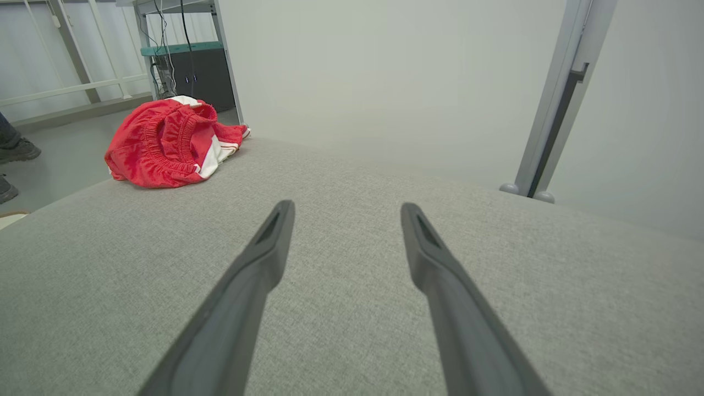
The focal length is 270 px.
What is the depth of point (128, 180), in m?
0.375
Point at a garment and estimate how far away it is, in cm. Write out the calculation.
Position in the image: (172, 143)
Endpoints: (124, 120), (214, 171)
Apparent size = sqrt((214 - 124)^2 + (171 - 120)^2) = 103 px
True size: about 15.4 cm
Distance = focal length * true size / apparent size = 270 * 15.4 / 103 = 40.4 cm
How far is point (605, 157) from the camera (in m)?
0.496
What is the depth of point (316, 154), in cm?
49.9
